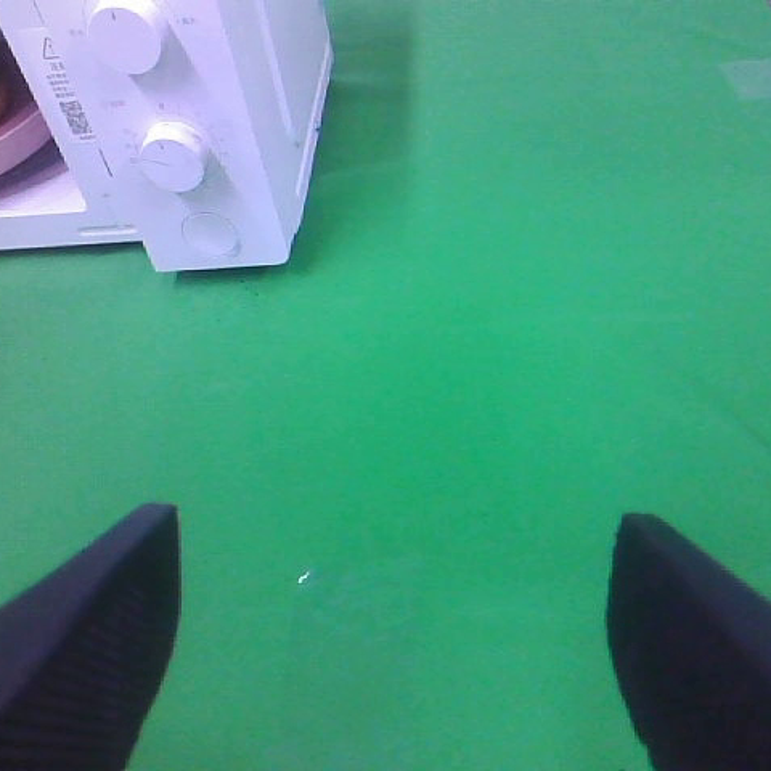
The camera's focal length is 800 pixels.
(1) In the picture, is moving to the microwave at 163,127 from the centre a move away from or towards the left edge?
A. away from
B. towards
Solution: B
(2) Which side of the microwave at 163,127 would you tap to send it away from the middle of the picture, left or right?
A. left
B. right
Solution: B
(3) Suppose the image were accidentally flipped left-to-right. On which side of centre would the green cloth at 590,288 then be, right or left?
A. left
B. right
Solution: A
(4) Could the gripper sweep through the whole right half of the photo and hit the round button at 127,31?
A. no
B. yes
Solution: A
